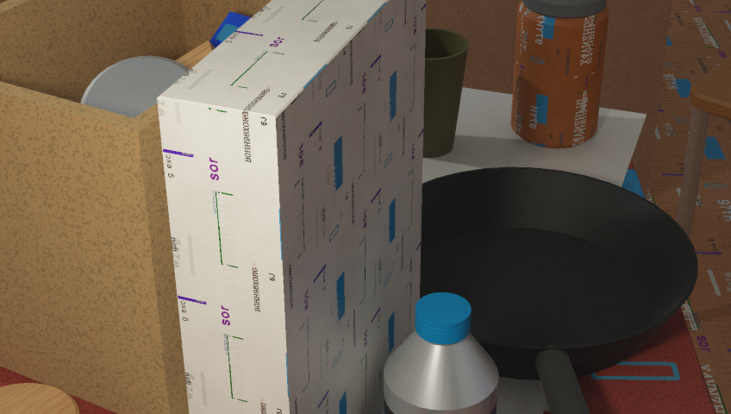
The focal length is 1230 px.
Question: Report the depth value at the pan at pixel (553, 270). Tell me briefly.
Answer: Approximately 945 mm.

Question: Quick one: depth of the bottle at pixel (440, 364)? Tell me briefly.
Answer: The bottle at pixel (440, 364) sits about 662 mm away.

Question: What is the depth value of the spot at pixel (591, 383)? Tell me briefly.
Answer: Maybe 837 mm.

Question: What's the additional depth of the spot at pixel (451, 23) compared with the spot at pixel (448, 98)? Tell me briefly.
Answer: The spot at pixel (451, 23) sits 1304 mm further back.

